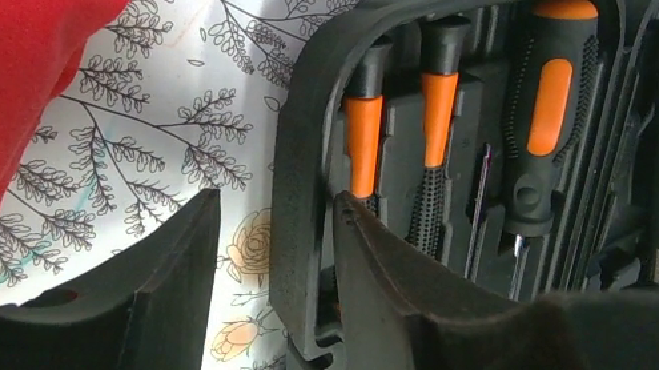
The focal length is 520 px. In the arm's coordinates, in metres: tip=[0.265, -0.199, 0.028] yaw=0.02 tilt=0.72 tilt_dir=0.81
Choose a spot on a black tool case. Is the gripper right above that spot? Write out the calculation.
Black tool case: at (595, 246)
Spot straight below the gripper: (243, 176)
Offset right in the picture ≈ 0.183 m
Offset up in the picture ≈ -0.075 m
Picture right, in the arm's axes = (cos(yaw), sin(yaw)) = (cos(0.02), sin(0.02)) = (1.000, 0.020)
Picture up, in the arm's axes = (-sin(yaw), cos(yaw)) = (-0.020, 1.000)
Move = offset right * picture right + offset up * picture up = 0.183 * (1.000, 0.020) + (-0.075) * (-0.020, 1.000) = (0.184, -0.071) m
Target = tip + move = (0.265, -0.199) + (0.184, -0.071) = (0.449, -0.270) m
Length of the move = sqrt(0.184^2 + (-0.071)^2) = 0.197 m
Lined up (within 0.02 m)? 0.197 >= 0.02, so no
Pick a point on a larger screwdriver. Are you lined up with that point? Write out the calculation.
Larger screwdriver: at (547, 100)
Spot straight below the gripper: (243, 176)
Offset right in the picture ≈ 0.107 m
Offset up in the picture ≈ 0.016 m
Picture right, in the arm's axes = (cos(yaw), sin(yaw)) = (cos(0.02), sin(0.02)) = (1.000, 0.020)
Picture up, in the arm's axes = (-sin(yaw), cos(yaw)) = (-0.020, 1.000)
Move = offset right * picture right + offset up * picture up = 0.107 * (1.000, 0.020) + 0.016 * (-0.020, 1.000) = (0.107, 0.018) m
Target = tip + move = (0.265, -0.199) + (0.107, 0.018) = (0.372, -0.181) m
Length of the move = sqrt(0.107^2 + 0.018^2) = 0.109 m
Lined up (within 0.02 m)? 0.109 >= 0.02, so no
